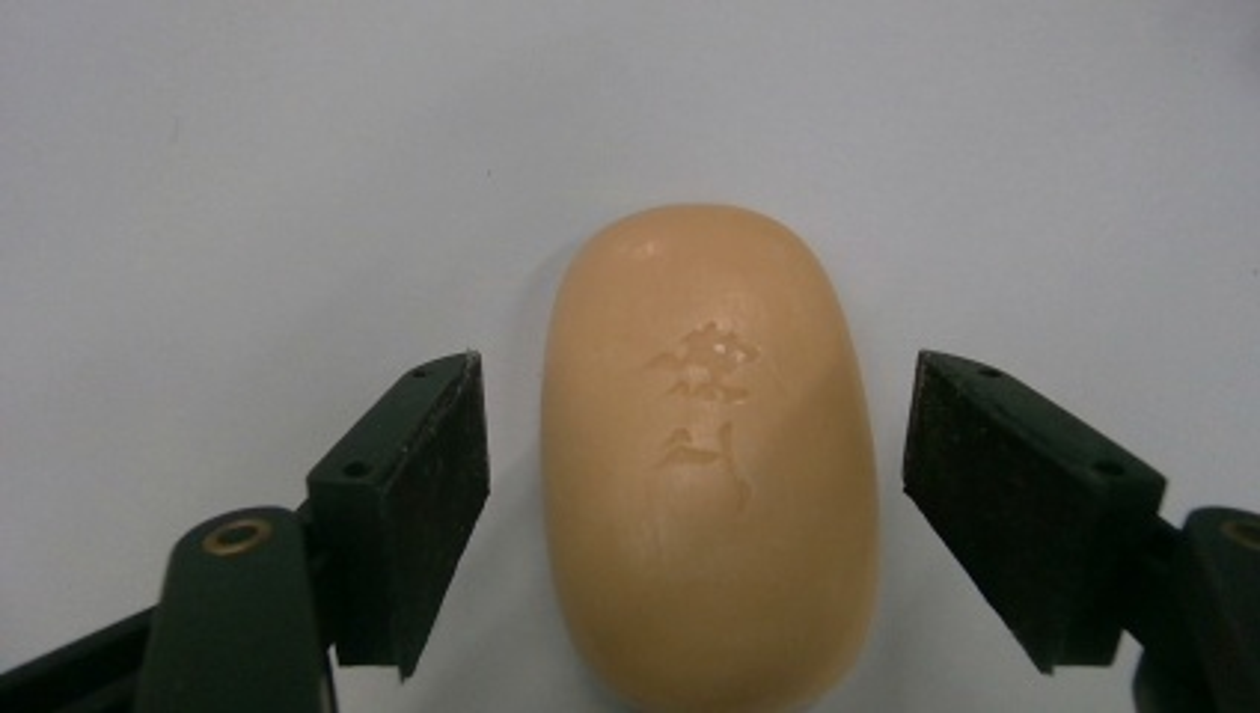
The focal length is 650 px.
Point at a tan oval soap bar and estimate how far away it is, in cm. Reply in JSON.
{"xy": [711, 467], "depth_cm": 10.6}
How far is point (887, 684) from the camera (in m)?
0.115
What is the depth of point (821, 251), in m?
0.145
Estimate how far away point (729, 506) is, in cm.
10.4
